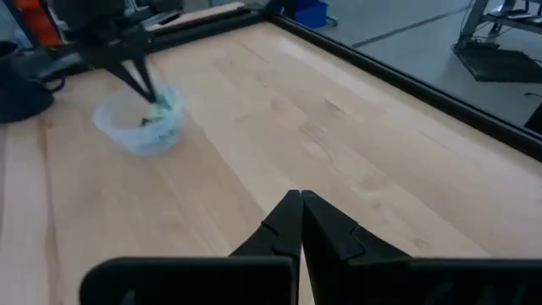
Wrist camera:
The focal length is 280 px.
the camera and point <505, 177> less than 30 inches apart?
yes
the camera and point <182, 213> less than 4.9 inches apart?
no
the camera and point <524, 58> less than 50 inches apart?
no
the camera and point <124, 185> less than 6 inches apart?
no
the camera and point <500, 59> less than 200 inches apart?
yes
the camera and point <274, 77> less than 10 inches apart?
no
